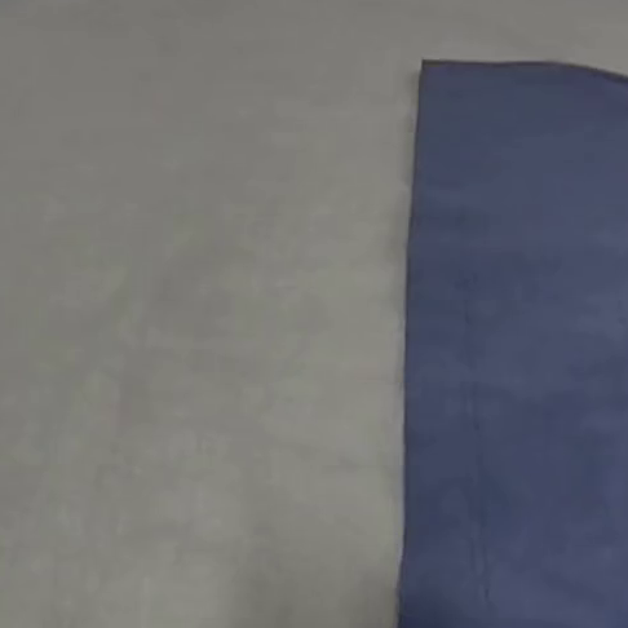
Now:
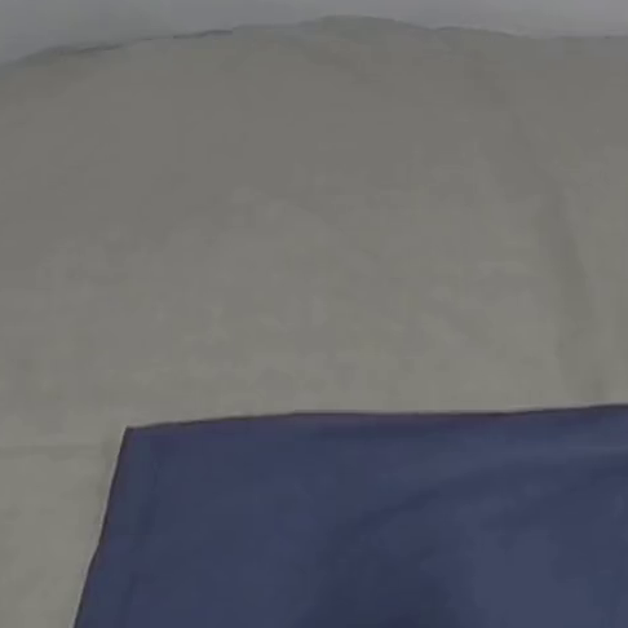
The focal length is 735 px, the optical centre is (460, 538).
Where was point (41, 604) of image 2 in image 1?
[355, 194]
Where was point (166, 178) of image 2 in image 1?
[375, 0]
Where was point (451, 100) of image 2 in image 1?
out of view
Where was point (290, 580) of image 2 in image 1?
[585, 205]
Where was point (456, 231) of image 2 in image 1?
out of view
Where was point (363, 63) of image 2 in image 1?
out of view
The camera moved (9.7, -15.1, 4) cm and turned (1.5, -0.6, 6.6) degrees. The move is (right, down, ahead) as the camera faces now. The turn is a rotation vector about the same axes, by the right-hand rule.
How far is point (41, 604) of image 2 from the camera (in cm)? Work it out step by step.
In image 1: (355, 194)
Lens distortion: too large to triangulate
Depth by eye ≈ 24.0 cm
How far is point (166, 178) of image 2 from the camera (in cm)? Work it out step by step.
In image 1: (375, 0)
Lens distortion: too large to triangulate
Depth by eye ≈ 45.4 cm
